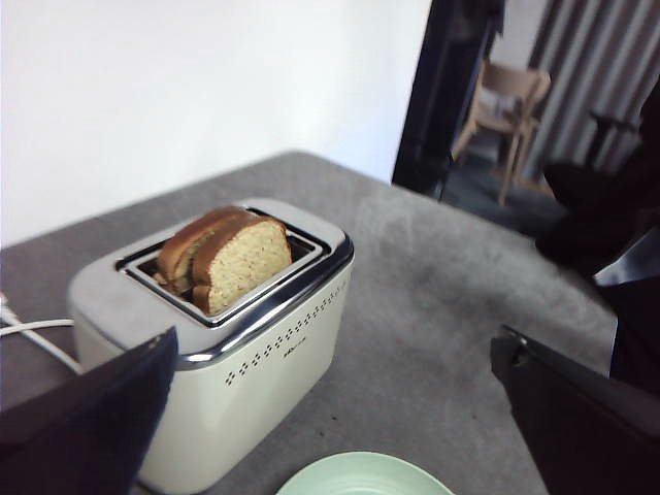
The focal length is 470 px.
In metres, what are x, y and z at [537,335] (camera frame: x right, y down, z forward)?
(0.294, 0.129, 0.690)

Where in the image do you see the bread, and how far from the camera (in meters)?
(242, 263), 0.396 meters

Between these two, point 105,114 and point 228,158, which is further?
point 228,158

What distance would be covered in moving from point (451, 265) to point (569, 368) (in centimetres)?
73.4

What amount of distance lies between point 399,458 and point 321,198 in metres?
0.595

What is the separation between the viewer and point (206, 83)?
0.866 m

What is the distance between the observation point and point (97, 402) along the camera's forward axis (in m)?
0.092

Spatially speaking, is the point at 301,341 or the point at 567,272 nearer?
the point at 301,341

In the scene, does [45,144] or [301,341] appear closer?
[301,341]

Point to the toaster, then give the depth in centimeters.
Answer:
[248, 361], 36.6 centimeters

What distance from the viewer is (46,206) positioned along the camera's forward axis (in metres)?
0.708

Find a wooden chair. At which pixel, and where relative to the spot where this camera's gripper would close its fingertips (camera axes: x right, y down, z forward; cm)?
[508,81], offset (103.0, -102.6, 269.4)

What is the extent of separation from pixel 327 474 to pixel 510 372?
0.372 m

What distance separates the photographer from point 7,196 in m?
0.653

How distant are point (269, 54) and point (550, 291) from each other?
28.04 inches

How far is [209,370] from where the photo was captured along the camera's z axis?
33.7 centimetres

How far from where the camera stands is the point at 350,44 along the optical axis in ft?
3.962

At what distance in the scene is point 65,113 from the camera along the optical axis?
67.0cm

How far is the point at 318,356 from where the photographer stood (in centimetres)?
49.4

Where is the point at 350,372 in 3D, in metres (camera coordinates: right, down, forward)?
(0.015, 0.153, 0.574)
